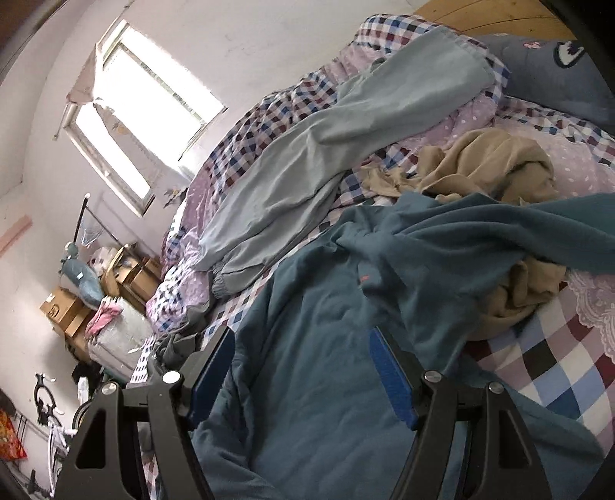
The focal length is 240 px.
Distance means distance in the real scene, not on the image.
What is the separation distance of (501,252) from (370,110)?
465 millimetres

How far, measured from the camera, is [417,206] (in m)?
0.18

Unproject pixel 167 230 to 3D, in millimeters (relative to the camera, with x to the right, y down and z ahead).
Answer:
(-902, -247, 1374)

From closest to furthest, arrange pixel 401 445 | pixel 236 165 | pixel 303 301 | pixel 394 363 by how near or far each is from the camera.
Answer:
pixel 394 363
pixel 401 445
pixel 303 301
pixel 236 165

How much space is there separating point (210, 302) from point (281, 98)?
0.70m

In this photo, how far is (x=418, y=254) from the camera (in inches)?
6.05

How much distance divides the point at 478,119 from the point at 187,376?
0.55 meters

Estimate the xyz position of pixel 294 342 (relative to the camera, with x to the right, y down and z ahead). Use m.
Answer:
(-0.011, 0.092, 0.280)

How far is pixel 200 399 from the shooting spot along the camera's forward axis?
66 mm

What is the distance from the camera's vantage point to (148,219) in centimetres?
134.7

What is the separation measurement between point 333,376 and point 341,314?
7.3 centimetres

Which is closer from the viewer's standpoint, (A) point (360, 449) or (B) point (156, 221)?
(A) point (360, 449)

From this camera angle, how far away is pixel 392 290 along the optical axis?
0.627 ft

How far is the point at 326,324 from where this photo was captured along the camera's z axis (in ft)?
0.89

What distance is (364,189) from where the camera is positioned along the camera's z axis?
1.509 feet

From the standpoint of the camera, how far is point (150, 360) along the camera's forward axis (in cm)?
46.8

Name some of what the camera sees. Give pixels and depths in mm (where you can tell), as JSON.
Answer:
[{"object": "teal sweatshirt", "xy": [338, 346], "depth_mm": 237}, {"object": "window", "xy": [142, 127]}, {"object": "checked bed", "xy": [538, 369]}]

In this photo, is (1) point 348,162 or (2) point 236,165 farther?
(2) point 236,165
